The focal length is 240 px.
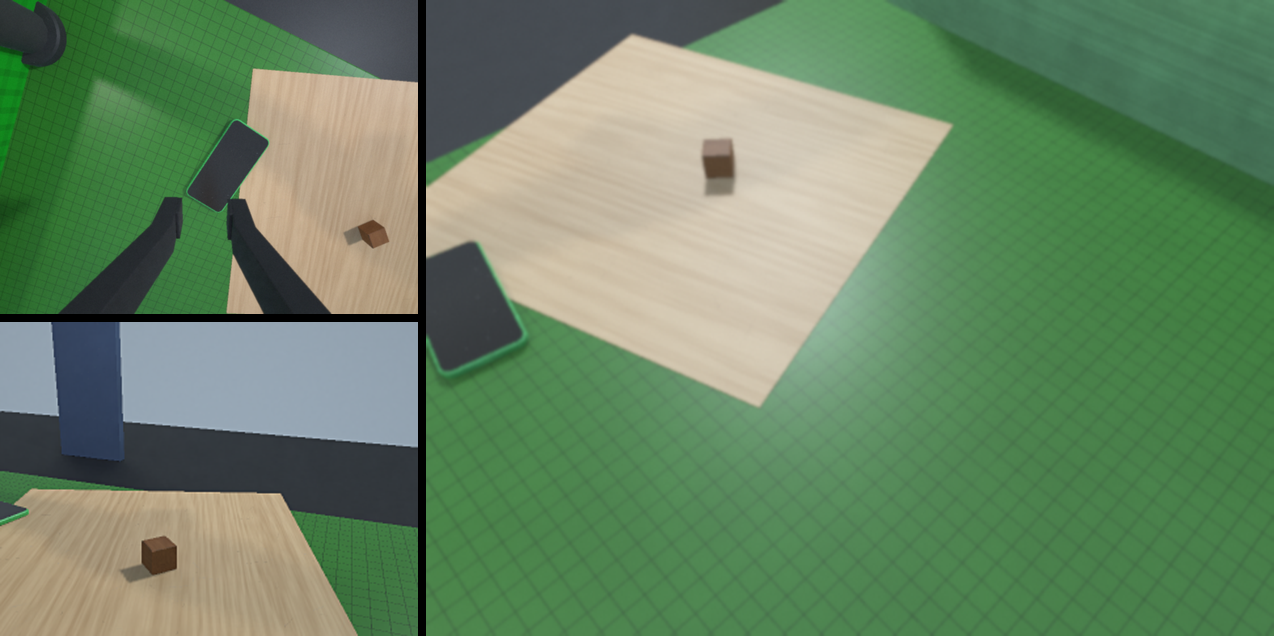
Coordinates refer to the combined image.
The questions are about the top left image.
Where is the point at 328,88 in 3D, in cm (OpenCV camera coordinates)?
(19.6, -11.3, 39.8)

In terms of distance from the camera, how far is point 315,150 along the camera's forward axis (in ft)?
1.38

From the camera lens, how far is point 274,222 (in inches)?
17.63

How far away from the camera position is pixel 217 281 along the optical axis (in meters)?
0.47

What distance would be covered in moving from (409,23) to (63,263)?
1.51m

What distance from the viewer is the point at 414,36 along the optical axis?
3.531ft

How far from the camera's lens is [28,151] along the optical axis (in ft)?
1.33

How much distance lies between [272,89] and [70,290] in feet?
1.72

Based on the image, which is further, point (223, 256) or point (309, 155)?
point (223, 256)

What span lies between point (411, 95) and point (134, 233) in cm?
53.3

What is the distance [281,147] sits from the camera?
16.42 inches

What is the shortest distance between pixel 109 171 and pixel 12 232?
21.5 centimetres

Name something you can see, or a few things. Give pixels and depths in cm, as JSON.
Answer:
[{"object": "phone", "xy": [227, 165], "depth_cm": 41.3}, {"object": "cube", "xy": [372, 233], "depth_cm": 42.4}]

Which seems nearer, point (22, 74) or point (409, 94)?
point (22, 74)

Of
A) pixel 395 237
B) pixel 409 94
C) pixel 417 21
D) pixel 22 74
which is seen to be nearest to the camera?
pixel 22 74

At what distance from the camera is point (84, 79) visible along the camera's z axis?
38.5 cm

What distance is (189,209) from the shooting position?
17.25 inches

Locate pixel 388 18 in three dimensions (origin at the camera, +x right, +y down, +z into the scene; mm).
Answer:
(779, -600, 1057)
